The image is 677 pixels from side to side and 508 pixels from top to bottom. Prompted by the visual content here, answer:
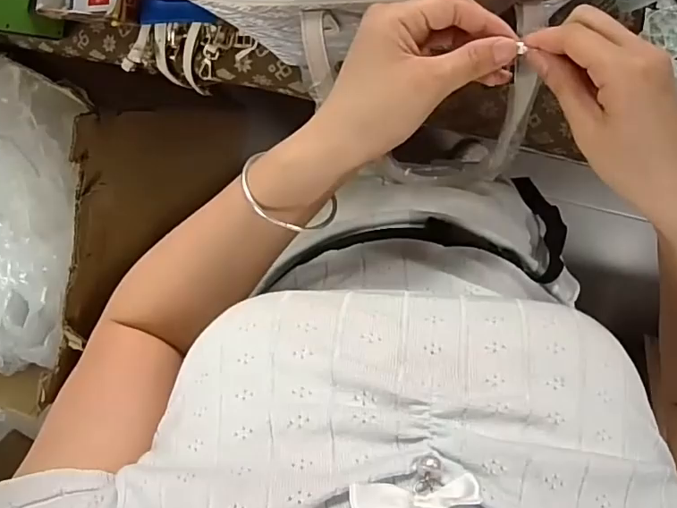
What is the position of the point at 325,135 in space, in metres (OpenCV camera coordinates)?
(-0.007, -0.062, 0.284)

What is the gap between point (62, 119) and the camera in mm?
835

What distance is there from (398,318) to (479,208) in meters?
0.202

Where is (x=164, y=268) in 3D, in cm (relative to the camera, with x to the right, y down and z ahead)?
(-11.3, 1.1, 34.7)

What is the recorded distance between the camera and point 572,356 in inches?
9.44

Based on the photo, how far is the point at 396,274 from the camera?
13.54 inches

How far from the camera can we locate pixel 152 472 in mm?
202

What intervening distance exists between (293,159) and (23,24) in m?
0.476

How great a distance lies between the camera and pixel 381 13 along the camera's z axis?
26.5 centimetres

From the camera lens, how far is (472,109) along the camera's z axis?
1.831 ft

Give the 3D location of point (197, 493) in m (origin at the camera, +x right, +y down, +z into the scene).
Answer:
(-0.054, 0.090, 0.187)

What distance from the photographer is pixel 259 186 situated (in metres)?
0.311

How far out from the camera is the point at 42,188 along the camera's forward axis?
2.295 ft

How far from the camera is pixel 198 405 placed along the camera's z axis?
23.7 centimetres
